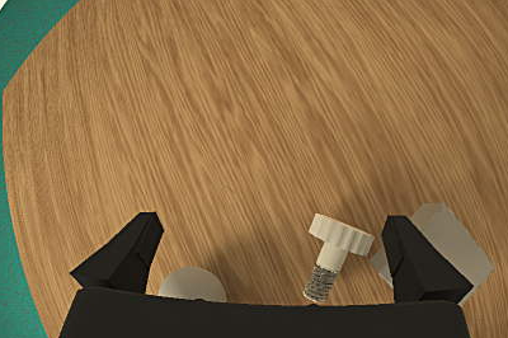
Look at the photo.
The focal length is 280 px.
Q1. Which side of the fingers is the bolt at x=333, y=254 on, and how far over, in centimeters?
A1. 3.6 cm right

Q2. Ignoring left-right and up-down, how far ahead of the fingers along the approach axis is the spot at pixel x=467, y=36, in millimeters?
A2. 134 mm

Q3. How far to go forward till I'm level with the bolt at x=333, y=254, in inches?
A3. 0.4 in

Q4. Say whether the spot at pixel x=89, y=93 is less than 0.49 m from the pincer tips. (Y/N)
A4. Y

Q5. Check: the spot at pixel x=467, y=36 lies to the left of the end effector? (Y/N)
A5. N

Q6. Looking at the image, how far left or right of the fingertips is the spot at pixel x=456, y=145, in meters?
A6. 0.128 m right

